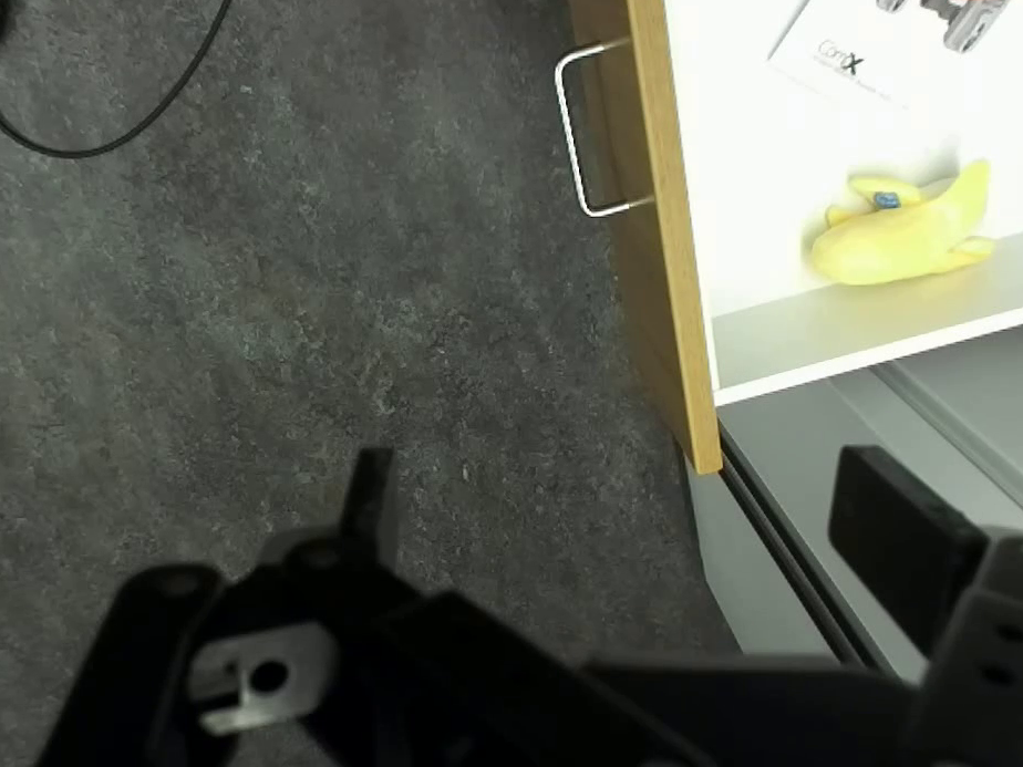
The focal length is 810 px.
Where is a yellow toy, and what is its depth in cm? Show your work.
Pixel: (905, 230)
Opposite edges: (894, 179), (907, 278)
Size in pixels = √((907 − 894)² + (278 − 179)²) = 100 px
True size ≈ 7.1 cm
Depth = focal length × true size / size in pixels = 810 × 7.1 / 100 = 57.5 cm
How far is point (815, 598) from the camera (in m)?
0.946
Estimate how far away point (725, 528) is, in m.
1.549
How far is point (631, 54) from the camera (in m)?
0.418
